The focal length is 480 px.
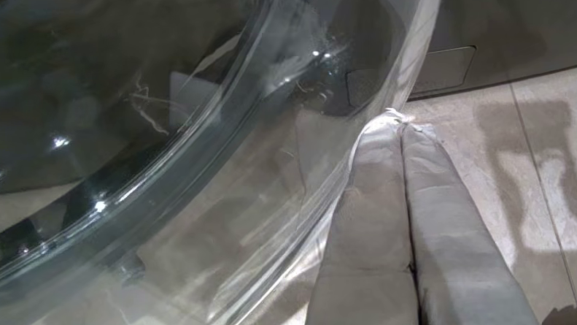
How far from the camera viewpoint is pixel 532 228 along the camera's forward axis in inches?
25.83

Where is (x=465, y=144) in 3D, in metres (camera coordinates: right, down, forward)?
(0.273, -0.027, 0.711)

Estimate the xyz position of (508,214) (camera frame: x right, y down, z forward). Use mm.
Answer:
(323, 77, 669)

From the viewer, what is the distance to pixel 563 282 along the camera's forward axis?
0.627 meters

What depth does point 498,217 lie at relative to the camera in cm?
67.0

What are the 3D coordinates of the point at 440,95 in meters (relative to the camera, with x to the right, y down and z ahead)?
(0.242, -0.108, 0.738)

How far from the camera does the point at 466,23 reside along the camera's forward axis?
21.37 inches

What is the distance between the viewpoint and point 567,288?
0.623m

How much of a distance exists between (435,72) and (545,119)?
0.694 ft

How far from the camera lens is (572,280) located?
2.051 feet

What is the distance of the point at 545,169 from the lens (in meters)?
0.679

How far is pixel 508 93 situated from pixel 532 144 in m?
0.092

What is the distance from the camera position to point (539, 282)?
0.633 m

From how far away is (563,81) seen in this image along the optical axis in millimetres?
715
